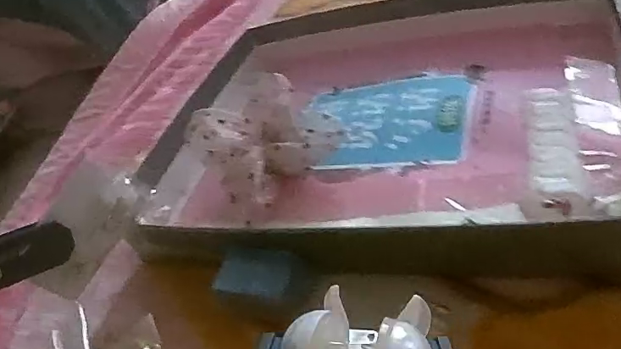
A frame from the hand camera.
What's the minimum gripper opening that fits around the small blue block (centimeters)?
3.1 centimetres
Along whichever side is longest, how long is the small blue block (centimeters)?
4.8 centimetres
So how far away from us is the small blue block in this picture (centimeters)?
24.4 centimetres
